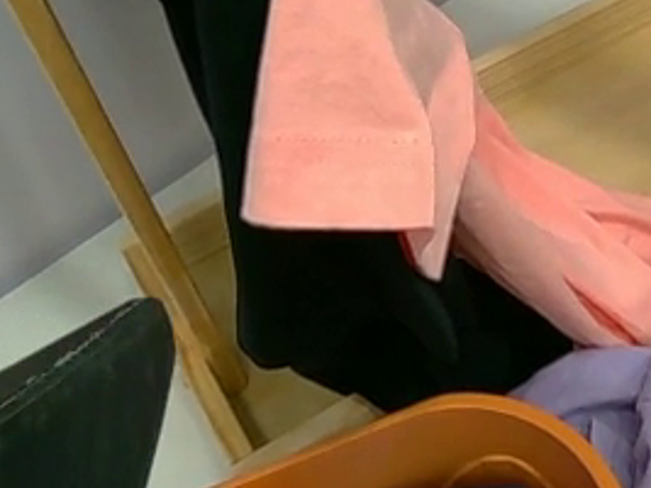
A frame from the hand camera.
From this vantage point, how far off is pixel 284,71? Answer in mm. It's 268 millimetres away.
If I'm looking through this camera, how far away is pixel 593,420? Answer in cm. Roughly 51.7 centimetres.
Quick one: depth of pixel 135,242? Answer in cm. That's 72.4 centimetres.
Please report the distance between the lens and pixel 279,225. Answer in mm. 281 millimetres from the camera.
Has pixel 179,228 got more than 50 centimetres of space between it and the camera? Yes.
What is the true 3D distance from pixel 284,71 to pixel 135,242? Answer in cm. Approximately 47.5 centimetres.
